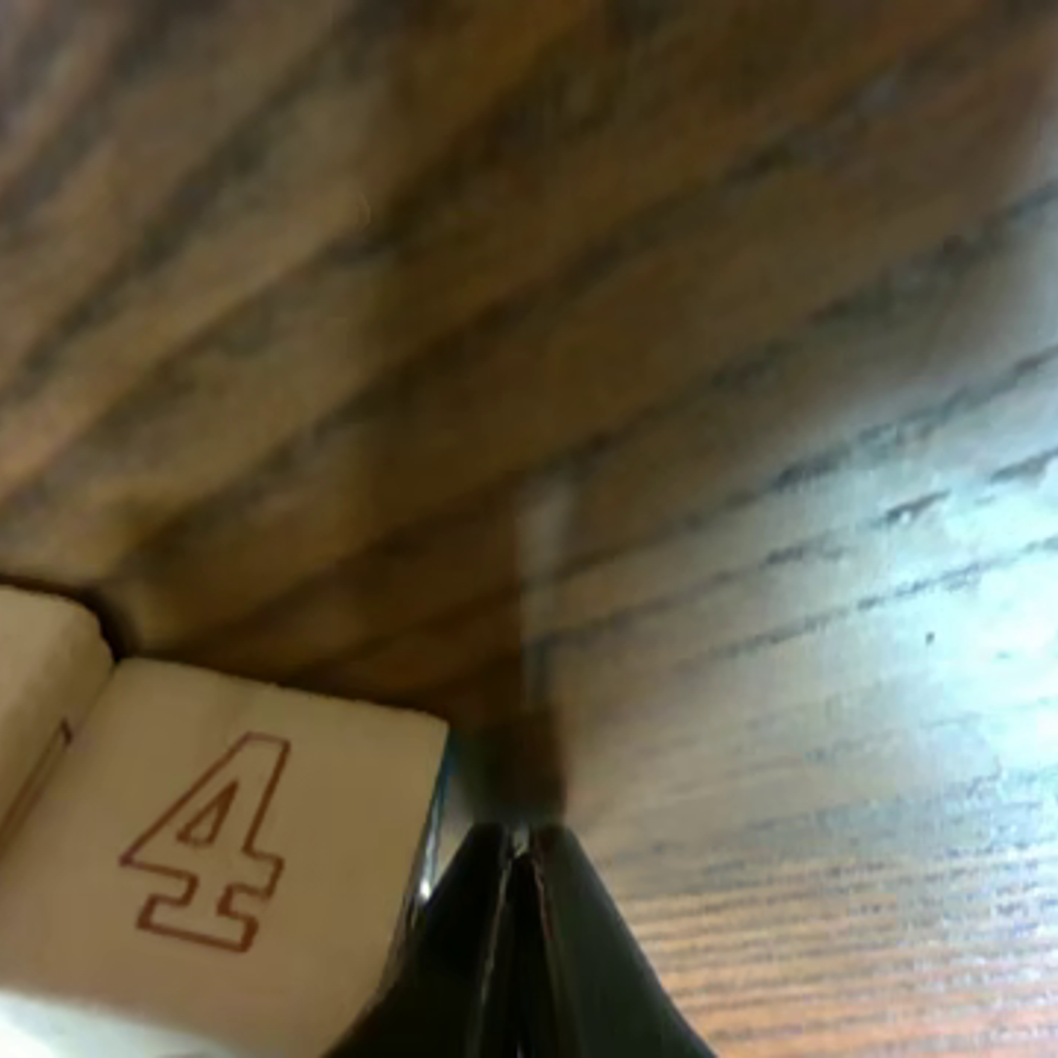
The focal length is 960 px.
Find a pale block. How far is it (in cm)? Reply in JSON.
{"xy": [183, 921], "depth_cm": 7.1}
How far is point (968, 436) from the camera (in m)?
0.059
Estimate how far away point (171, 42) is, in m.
0.049
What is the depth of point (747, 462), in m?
0.063
